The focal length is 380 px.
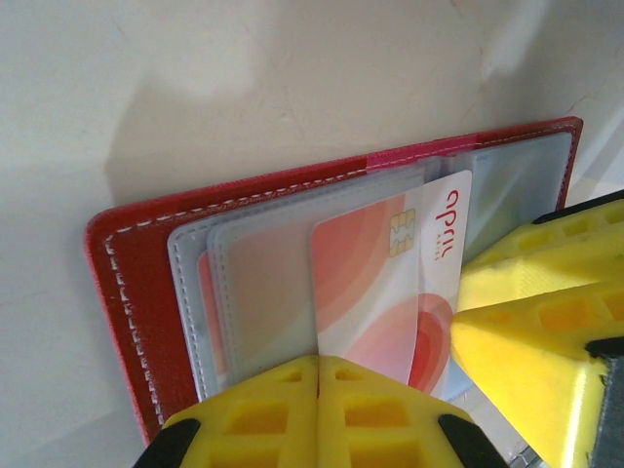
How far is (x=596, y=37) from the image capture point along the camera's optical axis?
0.132 meters

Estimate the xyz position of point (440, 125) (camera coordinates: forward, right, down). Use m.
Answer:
(0.101, 0.034, -0.029)

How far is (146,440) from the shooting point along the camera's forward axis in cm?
7.7

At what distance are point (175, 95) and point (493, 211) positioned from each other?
9.9cm

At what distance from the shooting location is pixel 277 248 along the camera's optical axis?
0.075 meters

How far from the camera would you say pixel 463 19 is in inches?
3.68

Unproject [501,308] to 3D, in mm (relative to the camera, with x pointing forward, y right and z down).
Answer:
(98, 48, 19)

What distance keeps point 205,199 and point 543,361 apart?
77 mm

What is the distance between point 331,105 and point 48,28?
49mm

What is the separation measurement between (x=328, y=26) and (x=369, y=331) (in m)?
0.071

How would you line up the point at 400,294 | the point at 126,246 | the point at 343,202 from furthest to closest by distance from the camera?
1. the point at 400,294
2. the point at 343,202
3. the point at 126,246

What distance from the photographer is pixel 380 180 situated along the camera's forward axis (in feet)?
0.285

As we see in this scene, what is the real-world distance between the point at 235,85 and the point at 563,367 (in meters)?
0.084

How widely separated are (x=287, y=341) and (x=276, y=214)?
3.0 cm

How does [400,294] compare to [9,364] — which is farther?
[400,294]

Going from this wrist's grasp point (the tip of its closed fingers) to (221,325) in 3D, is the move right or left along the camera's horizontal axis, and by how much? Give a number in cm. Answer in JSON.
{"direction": "left", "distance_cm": 1.9}

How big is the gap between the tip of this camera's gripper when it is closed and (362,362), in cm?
1.5

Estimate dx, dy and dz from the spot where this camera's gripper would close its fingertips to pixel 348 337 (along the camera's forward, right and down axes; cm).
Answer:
(0.2, 0.7, -0.9)

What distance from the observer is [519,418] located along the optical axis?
0.092 metres

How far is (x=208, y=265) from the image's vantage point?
0.068m

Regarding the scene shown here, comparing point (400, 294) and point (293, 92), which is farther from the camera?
point (400, 294)

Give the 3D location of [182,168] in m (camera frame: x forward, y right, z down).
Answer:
(0.067, -0.023, -0.011)

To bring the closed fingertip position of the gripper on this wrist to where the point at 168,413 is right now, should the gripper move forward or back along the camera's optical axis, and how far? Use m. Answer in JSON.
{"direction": "back", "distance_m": 0.018}

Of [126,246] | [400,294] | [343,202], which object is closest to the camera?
[126,246]

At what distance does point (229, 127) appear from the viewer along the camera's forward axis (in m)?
0.069

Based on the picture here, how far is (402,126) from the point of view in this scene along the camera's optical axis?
3.68 inches

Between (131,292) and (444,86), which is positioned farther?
(444,86)
